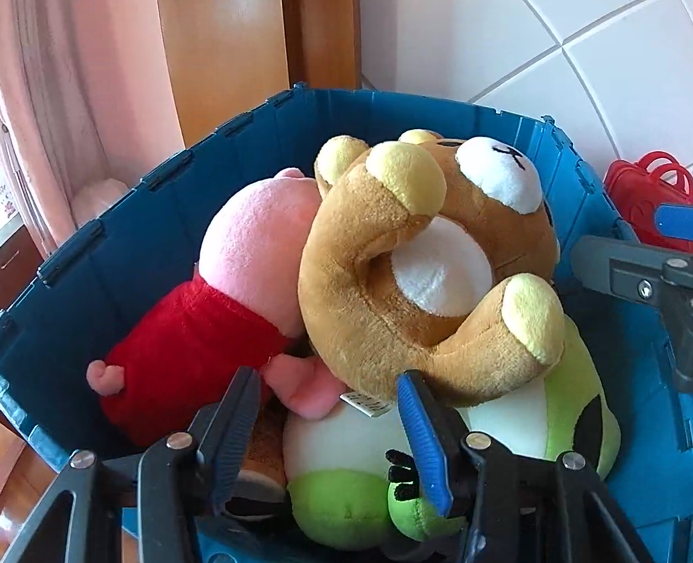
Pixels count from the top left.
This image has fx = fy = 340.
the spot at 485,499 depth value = 5.1 cm
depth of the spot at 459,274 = 12.6 cm
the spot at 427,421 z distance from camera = 8.2 cm
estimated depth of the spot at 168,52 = 57.3 cm
